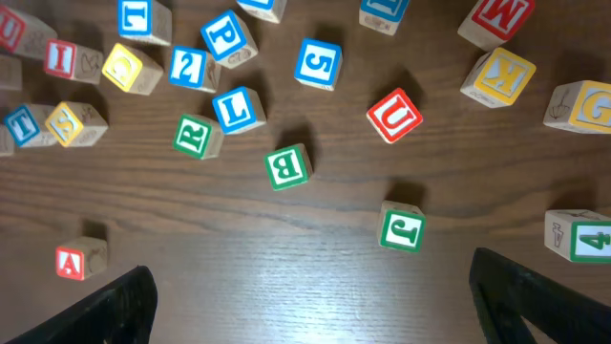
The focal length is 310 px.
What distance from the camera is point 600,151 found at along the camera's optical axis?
0.769ft

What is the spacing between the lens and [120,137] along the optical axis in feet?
0.982

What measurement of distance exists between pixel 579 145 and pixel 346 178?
0.592 ft

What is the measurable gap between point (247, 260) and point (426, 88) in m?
0.219

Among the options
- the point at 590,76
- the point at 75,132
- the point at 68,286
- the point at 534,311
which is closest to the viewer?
the point at 534,311

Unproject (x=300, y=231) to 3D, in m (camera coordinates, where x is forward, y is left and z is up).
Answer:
(0.281, 0.002, -0.056)

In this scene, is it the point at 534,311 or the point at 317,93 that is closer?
the point at 534,311

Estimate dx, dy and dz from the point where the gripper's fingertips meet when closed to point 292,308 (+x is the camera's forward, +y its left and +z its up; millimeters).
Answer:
(197, 9, -95)

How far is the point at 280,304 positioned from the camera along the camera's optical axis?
294mm

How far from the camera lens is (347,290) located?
281mm

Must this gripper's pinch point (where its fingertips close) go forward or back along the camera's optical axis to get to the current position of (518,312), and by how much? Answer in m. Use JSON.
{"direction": "back", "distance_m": 0.020}

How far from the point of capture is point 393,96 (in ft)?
0.739

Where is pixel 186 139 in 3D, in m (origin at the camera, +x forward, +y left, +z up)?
(0.255, 0.096, 0.026)

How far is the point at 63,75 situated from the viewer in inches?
10.52

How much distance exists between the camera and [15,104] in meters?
0.315

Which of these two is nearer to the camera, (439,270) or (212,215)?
(439,270)

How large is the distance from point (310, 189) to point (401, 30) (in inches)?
5.92

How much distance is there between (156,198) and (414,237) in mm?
239

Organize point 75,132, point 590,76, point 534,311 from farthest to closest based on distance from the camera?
1. point 75,132
2. point 590,76
3. point 534,311

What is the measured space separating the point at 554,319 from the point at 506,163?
0.216m

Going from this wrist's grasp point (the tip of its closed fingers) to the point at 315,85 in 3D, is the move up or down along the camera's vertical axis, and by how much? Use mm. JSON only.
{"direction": "up", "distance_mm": 102}

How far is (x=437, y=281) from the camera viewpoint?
0.875 feet

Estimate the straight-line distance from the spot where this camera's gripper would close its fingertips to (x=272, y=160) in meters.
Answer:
0.158

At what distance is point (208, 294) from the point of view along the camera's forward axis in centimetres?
30.5

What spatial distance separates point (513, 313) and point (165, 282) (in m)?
0.311

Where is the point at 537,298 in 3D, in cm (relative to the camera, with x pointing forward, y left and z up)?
(6.8, -5.2, -2.8)
